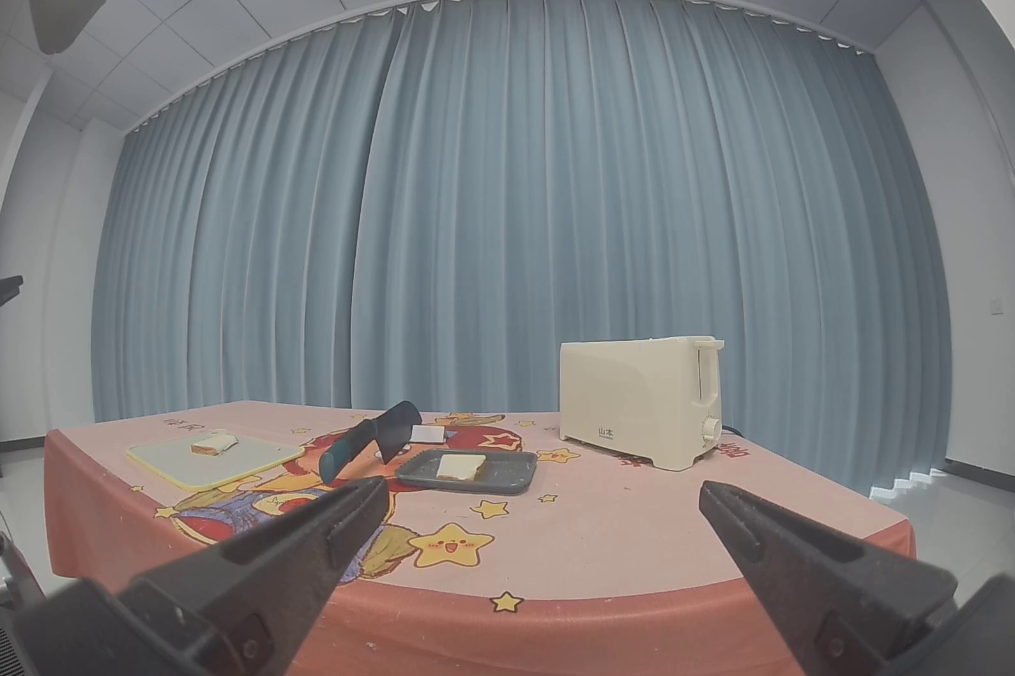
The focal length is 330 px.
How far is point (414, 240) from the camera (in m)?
1.290
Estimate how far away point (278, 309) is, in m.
1.292
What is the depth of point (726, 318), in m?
1.264
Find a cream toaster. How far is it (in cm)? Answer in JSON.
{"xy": [641, 398], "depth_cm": 40.2}
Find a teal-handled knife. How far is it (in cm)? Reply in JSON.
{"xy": [366, 441], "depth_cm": 35.6}
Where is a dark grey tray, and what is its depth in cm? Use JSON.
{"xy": [502, 476], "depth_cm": 36.4}
